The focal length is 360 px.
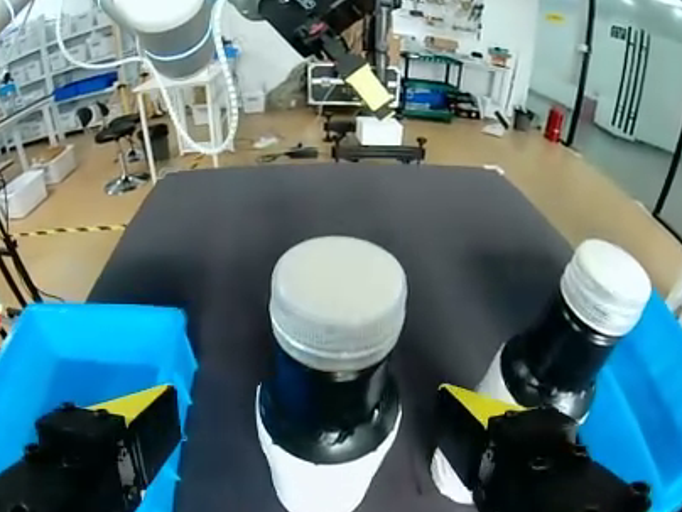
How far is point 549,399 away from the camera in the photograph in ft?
0.435

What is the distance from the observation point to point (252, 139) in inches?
114.06

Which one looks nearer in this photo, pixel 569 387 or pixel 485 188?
pixel 569 387

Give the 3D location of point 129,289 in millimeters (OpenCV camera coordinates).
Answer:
(-245, 38, 362)

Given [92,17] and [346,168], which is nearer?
[346,168]

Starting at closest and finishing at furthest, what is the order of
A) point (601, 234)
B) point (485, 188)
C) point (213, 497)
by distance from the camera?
1. point (213, 497)
2. point (485, 188)
3. point (601, 234)

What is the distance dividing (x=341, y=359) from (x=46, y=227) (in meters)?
2.552

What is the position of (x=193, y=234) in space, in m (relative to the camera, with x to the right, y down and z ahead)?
(-0.200, -0.031, 0.457)

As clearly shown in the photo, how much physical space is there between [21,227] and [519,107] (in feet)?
18.220

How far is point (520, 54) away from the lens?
3783mm

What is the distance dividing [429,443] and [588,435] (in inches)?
5.86

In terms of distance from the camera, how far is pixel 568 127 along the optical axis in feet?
11.465

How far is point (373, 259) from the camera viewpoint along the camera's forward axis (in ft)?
0.345

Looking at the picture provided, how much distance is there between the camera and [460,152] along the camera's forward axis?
2903 millimetres

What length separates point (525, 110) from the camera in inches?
145.88

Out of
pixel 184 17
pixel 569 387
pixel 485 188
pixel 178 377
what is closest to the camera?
pixel 569 387

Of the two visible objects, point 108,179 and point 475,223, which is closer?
point 475,223

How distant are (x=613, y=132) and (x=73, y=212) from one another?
4934mm

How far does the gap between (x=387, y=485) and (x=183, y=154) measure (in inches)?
115.21

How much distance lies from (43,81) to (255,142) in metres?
3.097

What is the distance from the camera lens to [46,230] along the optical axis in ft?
5.651

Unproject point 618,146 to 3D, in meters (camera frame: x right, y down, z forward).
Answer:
(2.962, -1.186, 2.813)

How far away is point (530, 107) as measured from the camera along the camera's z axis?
4119 millimetres
